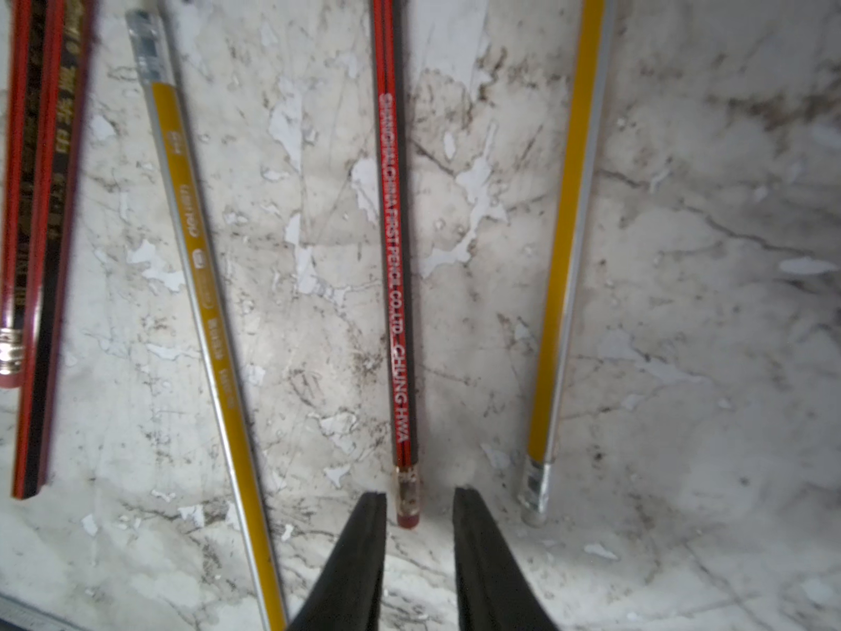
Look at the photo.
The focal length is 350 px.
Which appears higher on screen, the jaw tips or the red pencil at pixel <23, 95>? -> the red pencil at pixel <23, 95>
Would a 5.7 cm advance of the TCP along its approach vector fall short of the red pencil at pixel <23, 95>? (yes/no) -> no
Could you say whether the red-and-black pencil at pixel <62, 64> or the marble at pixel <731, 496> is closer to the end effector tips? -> the marble
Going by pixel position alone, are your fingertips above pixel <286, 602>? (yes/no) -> yes
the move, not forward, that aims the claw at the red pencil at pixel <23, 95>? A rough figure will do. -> 10 cm left and 9 cm up
